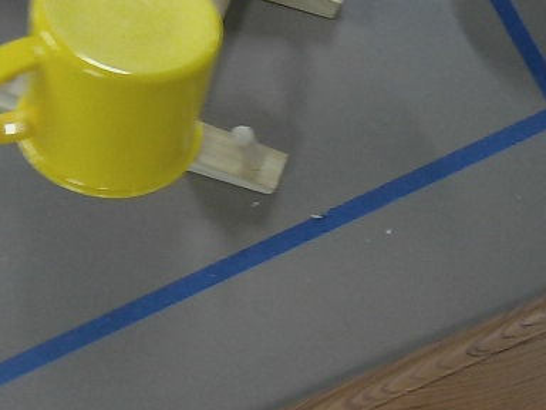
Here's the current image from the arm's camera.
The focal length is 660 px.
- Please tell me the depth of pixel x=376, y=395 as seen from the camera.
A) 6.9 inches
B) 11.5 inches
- B
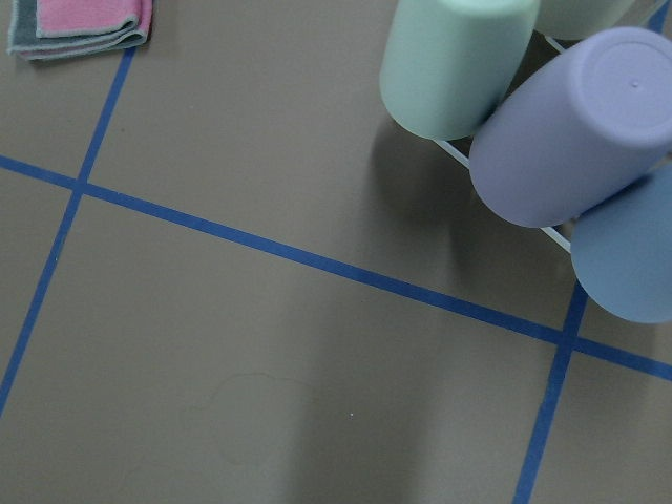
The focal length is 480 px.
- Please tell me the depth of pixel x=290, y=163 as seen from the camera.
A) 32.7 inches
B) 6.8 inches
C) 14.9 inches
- C
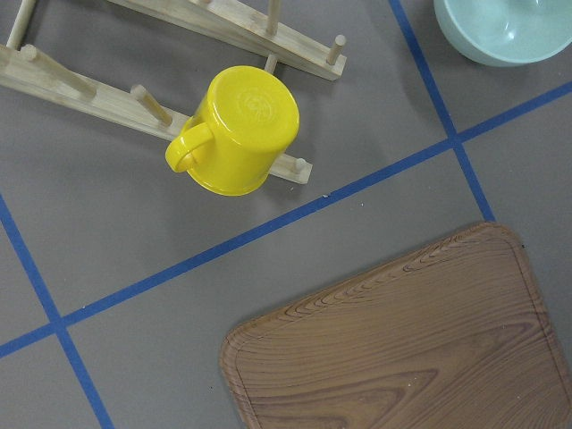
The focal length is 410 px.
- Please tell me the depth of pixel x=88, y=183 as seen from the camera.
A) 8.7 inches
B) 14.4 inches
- B
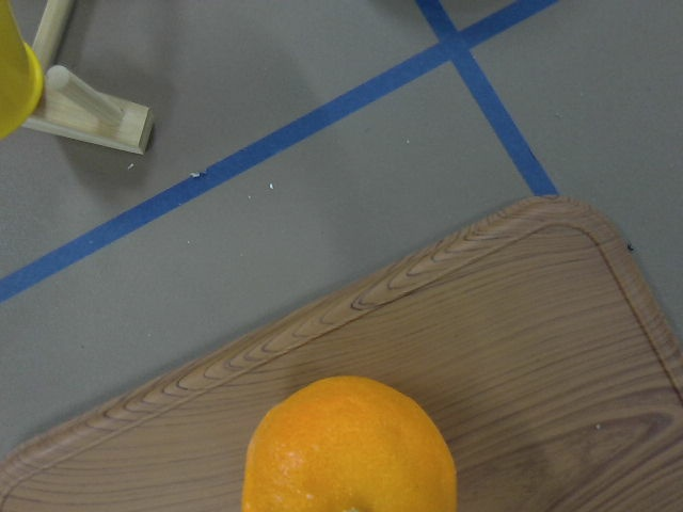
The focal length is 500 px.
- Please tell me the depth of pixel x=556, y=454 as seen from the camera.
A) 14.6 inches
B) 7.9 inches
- B
